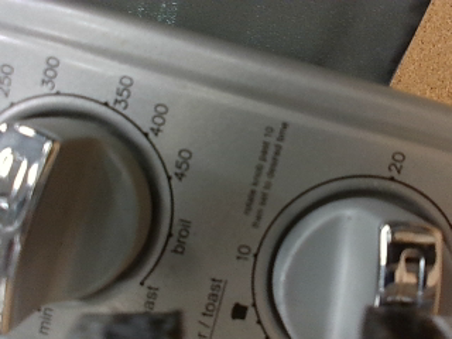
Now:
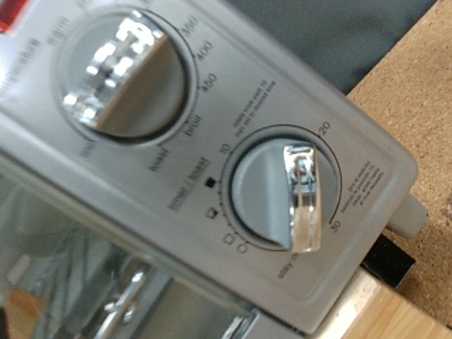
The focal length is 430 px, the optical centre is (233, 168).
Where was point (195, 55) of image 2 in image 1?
[147, 131]
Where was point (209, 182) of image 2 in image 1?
[238, 312]
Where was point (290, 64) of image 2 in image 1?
[301, 85]
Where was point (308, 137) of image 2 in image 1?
[374, 186]
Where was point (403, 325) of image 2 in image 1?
out of view
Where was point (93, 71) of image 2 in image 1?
out of view
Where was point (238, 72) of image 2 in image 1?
[222, 131]
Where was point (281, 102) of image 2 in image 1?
[309, 149]
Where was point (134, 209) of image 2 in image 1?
out of view
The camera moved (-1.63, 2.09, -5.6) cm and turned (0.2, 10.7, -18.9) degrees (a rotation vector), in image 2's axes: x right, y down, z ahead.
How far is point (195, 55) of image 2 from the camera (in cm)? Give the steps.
Match in image 1: (147, 131)
Lens distortion: small
With the camera's turn undone = (147, 131) rotated by (-0.2, -10.7, 18.9) degrees = (79, 90)
Parallax in x = 79 - 195 = -116 px
Pixels from centre = 79 - 233 = -154 px
Depth = (focal length * move right - pixels from centre * move ahead) / parallax = (430 * (-1.63) - (-154) * (-5.6)) / (-116) = (-700.9 - 862.4) / (-116) = -1563.3 / (-116) = 13.5 cm
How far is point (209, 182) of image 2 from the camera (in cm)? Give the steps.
Match in image 1: (238, 312)
Lens distortion: small
With the camera's turn undone = (238, 312) rotated by (-0.2, -10.7, 18.9) degrees = (109, 298)
Parallax in y = 298 - 182 = 116 px
Pixels from centre = 298 - 168 = 130 px
Depth = (focal length * move down - pixels from centre * move ahead) / parallax = (430 * 2.09 - 130 * (-5.6)) / 116 = (898.7 - (-728)) / 116 = 1626.7 / 116 = 14.0 cm
